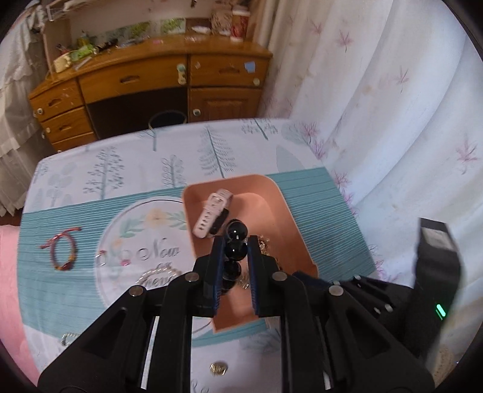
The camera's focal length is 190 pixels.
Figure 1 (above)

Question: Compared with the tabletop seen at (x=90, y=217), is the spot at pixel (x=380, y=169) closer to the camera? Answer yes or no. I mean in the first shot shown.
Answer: no

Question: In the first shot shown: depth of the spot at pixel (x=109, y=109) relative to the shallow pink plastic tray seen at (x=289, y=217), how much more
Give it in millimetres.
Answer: The spot at pixel (x=109, y=109) is 407 mm farther back.

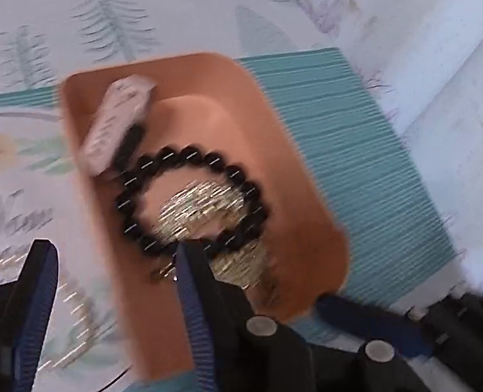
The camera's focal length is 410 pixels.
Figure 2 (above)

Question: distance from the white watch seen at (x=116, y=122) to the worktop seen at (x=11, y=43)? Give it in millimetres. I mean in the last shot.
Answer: Looks like 147 mm.

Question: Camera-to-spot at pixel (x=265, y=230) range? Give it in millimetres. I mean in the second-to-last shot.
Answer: It's roughly 260 mm from the lens.

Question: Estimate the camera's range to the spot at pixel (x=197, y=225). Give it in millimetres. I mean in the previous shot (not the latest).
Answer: The camera is 204 mm from the spot at pixel (x=197, y=225).

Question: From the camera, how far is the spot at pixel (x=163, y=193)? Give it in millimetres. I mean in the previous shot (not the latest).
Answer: About 271 mm from the camera.

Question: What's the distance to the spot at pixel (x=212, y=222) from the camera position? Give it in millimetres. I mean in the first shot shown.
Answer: I'd estimate 210 mm.

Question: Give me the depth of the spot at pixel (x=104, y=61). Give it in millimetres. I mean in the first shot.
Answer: The depth is 462 mm.

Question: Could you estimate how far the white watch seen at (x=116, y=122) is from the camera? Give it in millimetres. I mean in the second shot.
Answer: Estimated at 203 mm.

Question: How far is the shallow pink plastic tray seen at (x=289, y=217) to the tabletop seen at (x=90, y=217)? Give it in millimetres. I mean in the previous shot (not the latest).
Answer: Just about 299 mm.

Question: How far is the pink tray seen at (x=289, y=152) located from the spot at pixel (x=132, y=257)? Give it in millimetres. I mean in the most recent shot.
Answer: Best guess: 113 mm.

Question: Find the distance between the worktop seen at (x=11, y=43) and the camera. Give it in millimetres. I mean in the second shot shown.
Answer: Maybe 260 mm.

